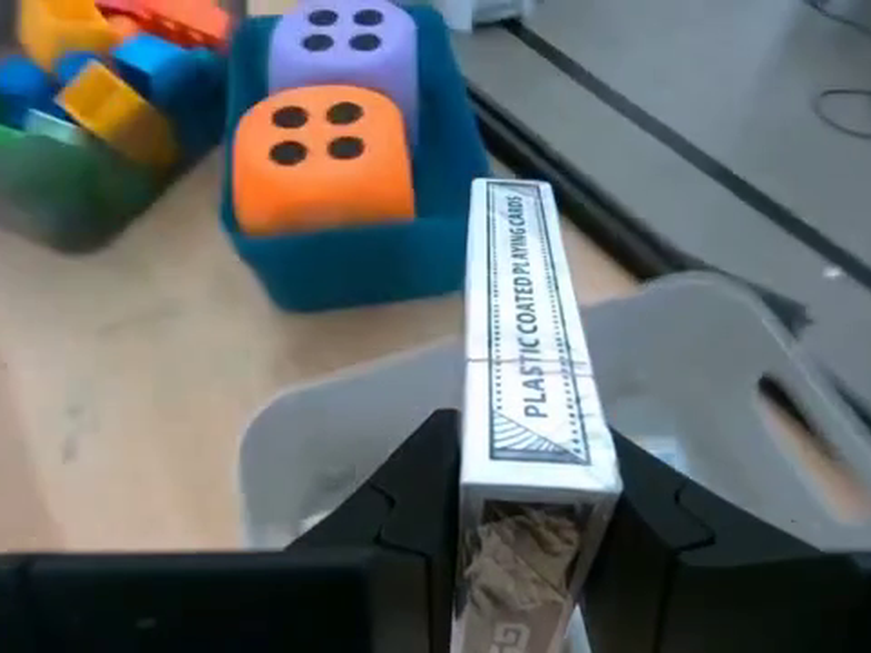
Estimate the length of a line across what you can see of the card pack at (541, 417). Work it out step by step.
True size ≈ 1.9 cm
Edges: (462, 415), (605, 420)
Size in pixels = √((605 − 462)² + (420 − 415)²) = 143 px
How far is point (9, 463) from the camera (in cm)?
26.5
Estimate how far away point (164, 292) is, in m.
0.321
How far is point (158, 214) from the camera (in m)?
0.353
